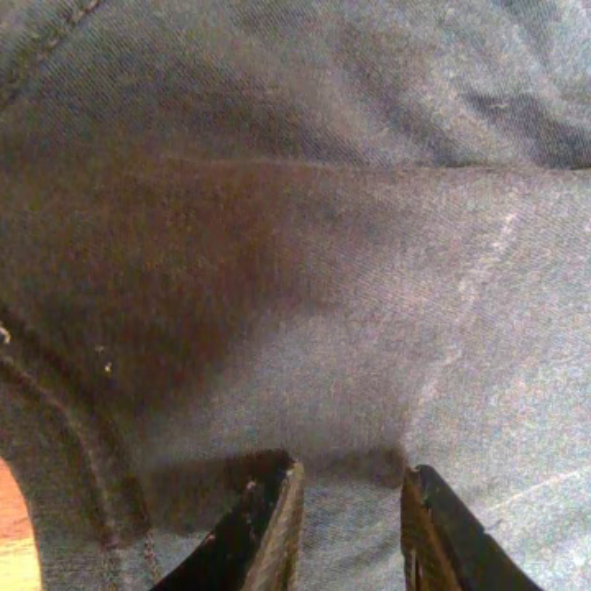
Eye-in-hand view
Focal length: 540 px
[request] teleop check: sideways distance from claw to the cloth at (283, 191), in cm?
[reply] Approximately 1.1 centimeters left.
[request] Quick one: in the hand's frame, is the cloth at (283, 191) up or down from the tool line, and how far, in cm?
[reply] You'd move 5.0 centimeters up.
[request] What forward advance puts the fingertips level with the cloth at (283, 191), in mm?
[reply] 14 millimeters.
